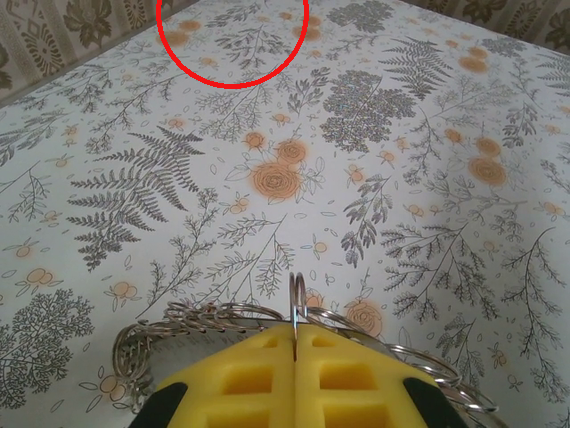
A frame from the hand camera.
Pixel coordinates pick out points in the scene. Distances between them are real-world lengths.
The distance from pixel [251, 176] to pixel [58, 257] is 16.3 cm.
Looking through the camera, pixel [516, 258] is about 29.3 cm away.
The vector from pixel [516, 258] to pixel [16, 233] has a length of 40.1 cm.
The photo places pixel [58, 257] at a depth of 25.1 cm.
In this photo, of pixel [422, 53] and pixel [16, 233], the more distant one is pixel [422, 53].
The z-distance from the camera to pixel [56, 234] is 26.1 cm.
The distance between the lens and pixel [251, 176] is 31.7 cm.
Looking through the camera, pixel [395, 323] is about 24.8 cm away.
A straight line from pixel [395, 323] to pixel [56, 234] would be 26.1 cm long.
